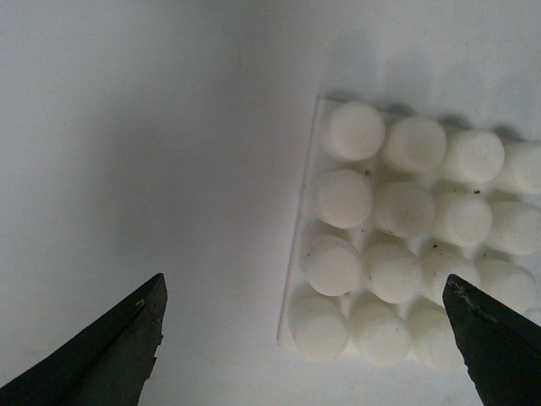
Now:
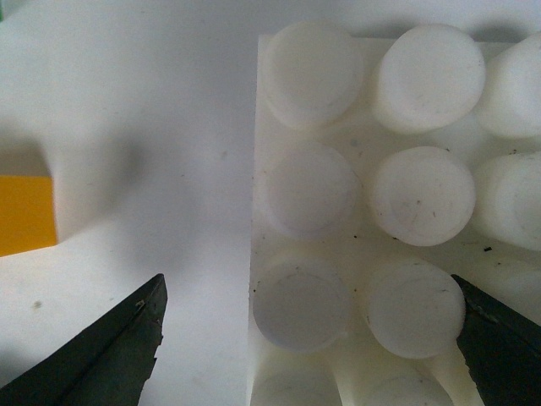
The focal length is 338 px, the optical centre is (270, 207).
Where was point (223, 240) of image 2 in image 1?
out of view
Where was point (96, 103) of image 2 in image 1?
out of view
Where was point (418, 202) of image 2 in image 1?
moved
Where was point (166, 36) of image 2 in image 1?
out of view
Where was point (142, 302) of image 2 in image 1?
on the gripper
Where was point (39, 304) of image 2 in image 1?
out of view
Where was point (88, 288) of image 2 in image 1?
out of view
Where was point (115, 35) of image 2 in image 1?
out of view
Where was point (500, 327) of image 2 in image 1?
on the gripper
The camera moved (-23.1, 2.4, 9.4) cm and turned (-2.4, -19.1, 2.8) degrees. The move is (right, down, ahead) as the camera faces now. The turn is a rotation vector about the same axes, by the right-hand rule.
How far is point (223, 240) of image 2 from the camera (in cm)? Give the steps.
In image 1: out of view, so can't triangulate
Depth ≈ 13.2 cm
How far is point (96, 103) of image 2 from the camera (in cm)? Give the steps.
In image 1: out of view, so can't triangulate
Depth ≈ 13.8 cm
